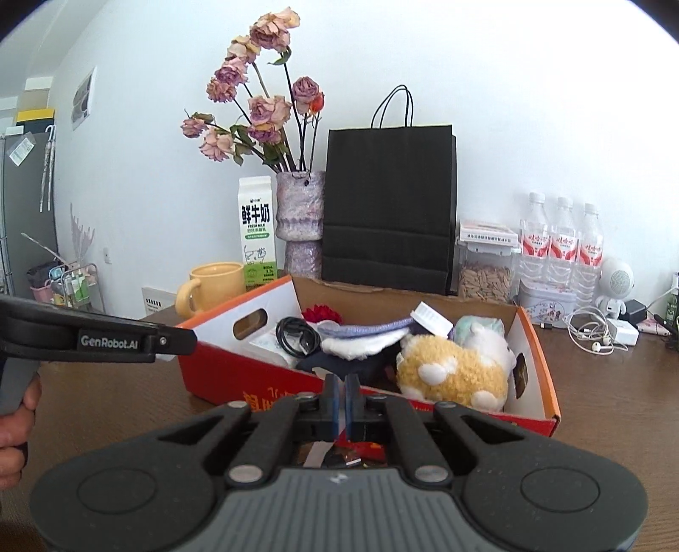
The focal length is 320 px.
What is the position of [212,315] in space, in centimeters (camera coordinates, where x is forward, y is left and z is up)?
(32.2, 13.8, -1.0)

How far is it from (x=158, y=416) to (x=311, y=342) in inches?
6.83

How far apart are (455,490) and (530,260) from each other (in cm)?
59.1

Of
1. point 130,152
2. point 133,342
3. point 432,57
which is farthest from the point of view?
point 130,152

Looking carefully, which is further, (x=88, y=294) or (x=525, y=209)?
(x=88, y=294)

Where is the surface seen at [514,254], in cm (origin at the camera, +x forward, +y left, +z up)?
(47.3, -29.6, 8.9)

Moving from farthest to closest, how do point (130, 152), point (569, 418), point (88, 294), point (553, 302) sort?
point (88, 294) > point (130, 152) > point (553, 302) > point (569, 418)

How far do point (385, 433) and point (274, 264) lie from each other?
61.3cm

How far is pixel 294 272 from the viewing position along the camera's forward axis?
27.14 inches

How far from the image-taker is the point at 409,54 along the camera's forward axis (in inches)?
20.46

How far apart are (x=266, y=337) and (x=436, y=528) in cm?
30.5

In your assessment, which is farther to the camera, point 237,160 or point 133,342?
point 237,160

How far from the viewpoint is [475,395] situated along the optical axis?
0.23 m

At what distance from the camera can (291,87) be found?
47.8 cm

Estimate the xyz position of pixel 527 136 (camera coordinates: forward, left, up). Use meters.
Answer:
(0.483, -0.376, 0.343)

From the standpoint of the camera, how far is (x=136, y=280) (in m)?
1.22

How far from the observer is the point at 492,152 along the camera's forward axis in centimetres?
53.0

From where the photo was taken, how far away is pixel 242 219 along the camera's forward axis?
24.40 inches

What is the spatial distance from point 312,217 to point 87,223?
64.80 inches

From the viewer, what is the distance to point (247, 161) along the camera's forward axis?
78.4 cm

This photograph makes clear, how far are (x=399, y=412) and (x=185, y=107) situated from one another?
1158 mm

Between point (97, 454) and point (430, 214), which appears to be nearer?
point (97, 454)

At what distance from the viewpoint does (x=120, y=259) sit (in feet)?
4.12
